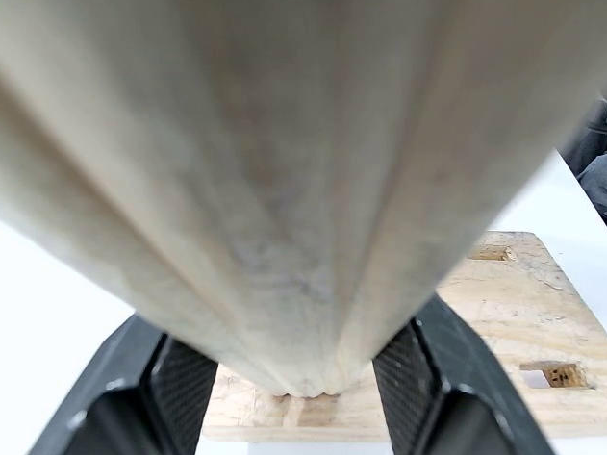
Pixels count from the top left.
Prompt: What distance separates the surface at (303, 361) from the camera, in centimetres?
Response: It's roughly 6.9 centimetres from the lens.

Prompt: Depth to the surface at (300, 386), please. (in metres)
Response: 0.083 metres from the camera.

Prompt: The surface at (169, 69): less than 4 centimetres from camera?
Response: Yes.

